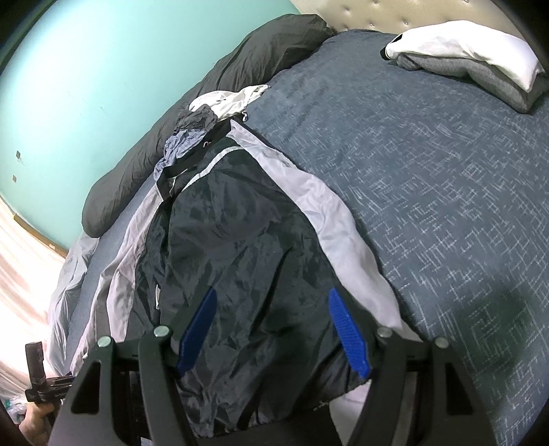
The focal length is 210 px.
How far off is the spot at <422, 181> from the dark long pillow at <185, 101>?
A: 60.2 cm B: 34.0 cm C: 106.4 cm
C
In this picture, how far from the camera is the dark long pillow at <185, 101>?
A: 81.8 cm B: 121.9 cm
A
How far does the camera sit from the spot at <420, 175>?
A: 25.7 cm B: 15.5 cm
B
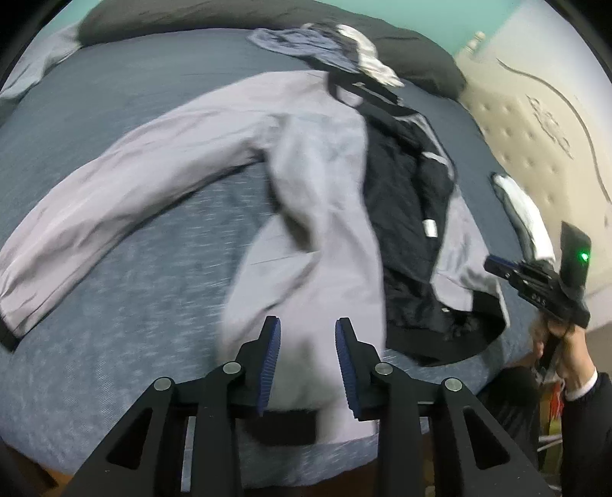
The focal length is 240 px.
How far off is the spot at <469, 165> from the spot at <492, 347>?
A: 153.2 cm B: 61.5 cm C: 97.1 cm
B
In this picture, how far from the camera is the spot at <249, 194>?
A: 28.8 cm B: 13.7 cm C: 6.5 cm
A
How far does the camera sit from the bed at <115, 275>?
A: 33.4 cm B: 19.0 cm
B
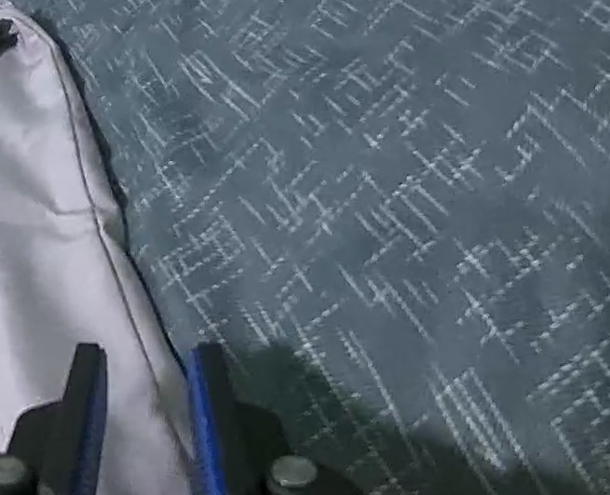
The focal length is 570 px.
How far off is the spot at <579, 320> from the spot at <52, 423>?
A: 10.0 cm B: 16.1 cm
A
In this picture, how far from the camera is the spot at <579, 320>?
A: 5.3 cm B: 20.5 cm C: 10.5 cm D: 2.7 cm
C
How far does the camera sit from the spot at <64, 135>?
A: 20.0 cm B: 7.7 cm C: 12.4 cm
A
